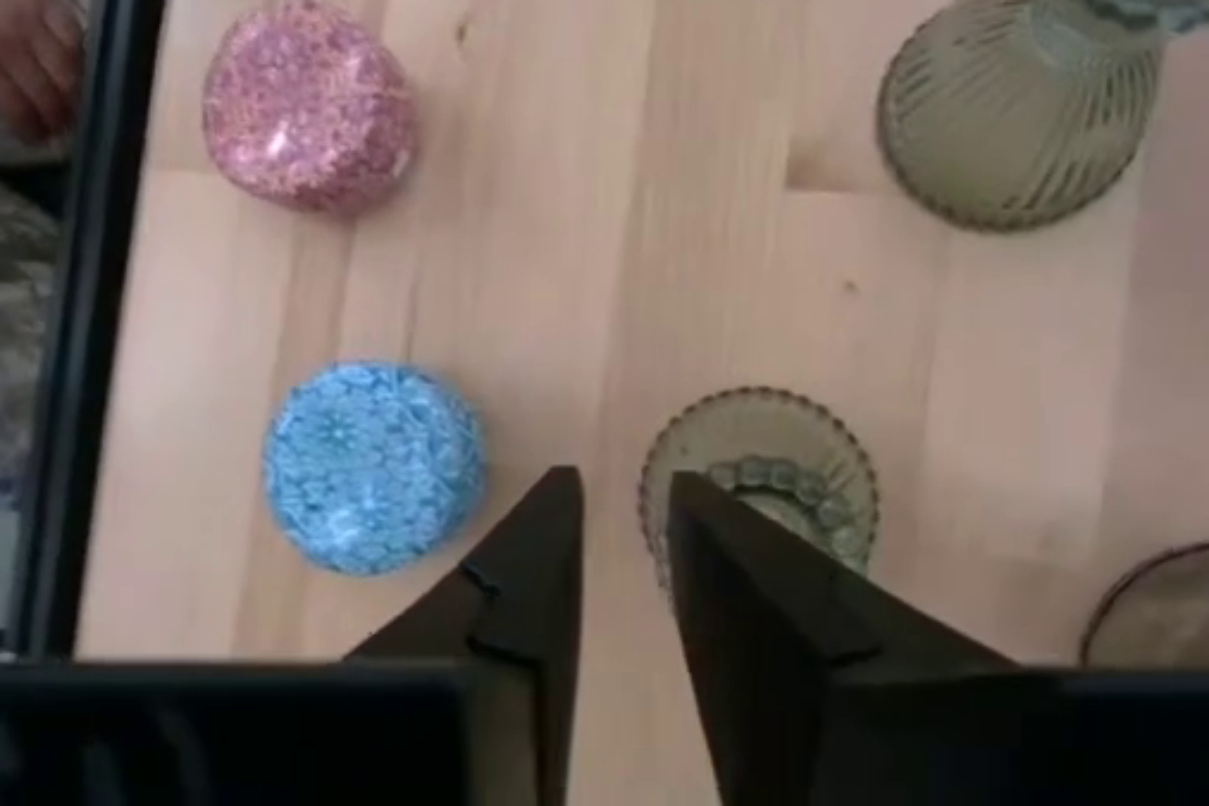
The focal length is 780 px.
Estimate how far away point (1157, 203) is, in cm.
20.9
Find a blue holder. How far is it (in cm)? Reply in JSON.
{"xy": [375, 439], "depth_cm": 22.0}
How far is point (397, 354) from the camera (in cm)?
26.1
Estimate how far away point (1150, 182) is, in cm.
20.9
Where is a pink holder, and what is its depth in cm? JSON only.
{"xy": [306, 91], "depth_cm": 23.0}
